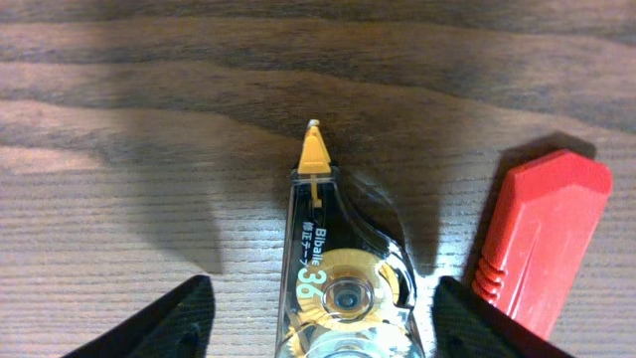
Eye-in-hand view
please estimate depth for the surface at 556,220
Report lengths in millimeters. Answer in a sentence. The z-distance from the camera to the surface at 556,220 is 80 millimeters.
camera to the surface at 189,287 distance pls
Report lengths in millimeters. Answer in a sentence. Along the camera's viewing axis, the surface at 189,287 is 83 millimeters out.
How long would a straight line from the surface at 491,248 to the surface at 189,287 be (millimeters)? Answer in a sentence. Between the surface at 491,248 and the surface at 189,287, the distance is 82 millimeters.
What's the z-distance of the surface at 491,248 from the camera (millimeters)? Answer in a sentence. The photo places the surface at 491,248 at a depth of 88 millimeters.
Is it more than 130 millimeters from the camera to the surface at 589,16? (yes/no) No.
